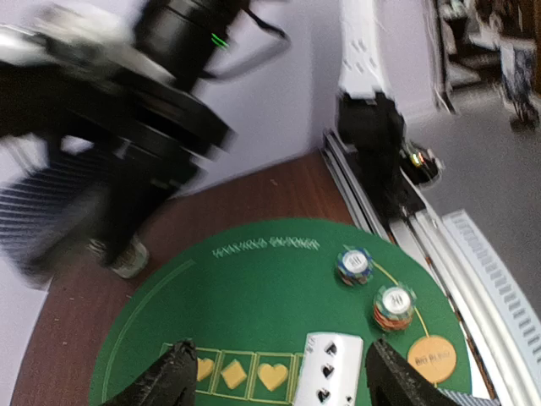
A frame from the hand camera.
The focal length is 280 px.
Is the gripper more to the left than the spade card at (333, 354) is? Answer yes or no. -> Yes.
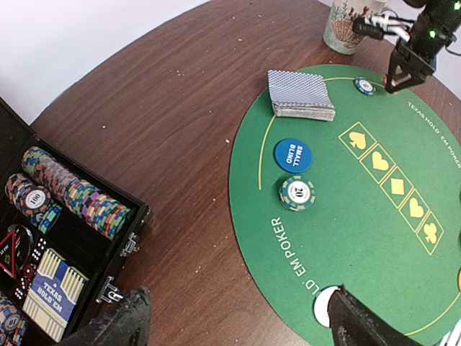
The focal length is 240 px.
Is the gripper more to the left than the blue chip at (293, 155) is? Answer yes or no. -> Yes.
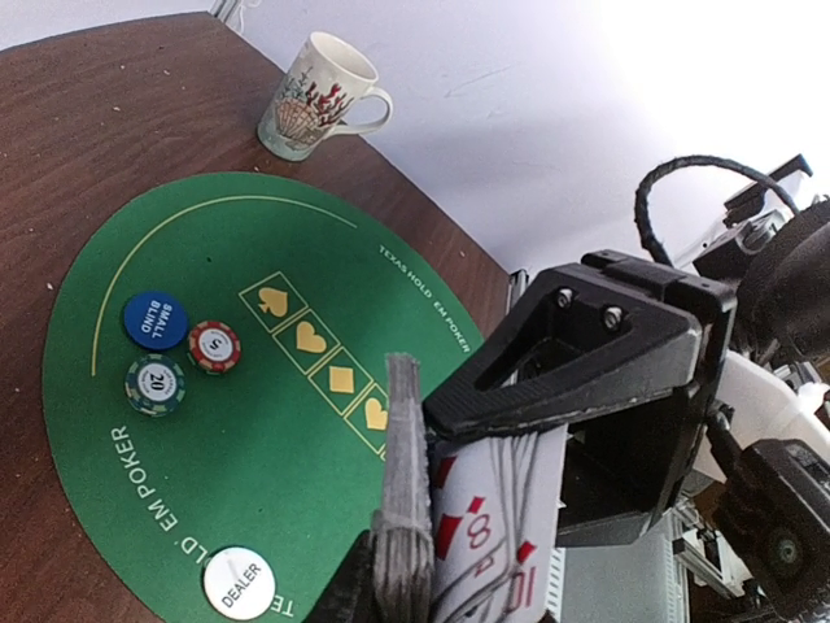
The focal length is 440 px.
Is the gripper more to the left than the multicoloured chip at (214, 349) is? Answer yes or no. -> No.
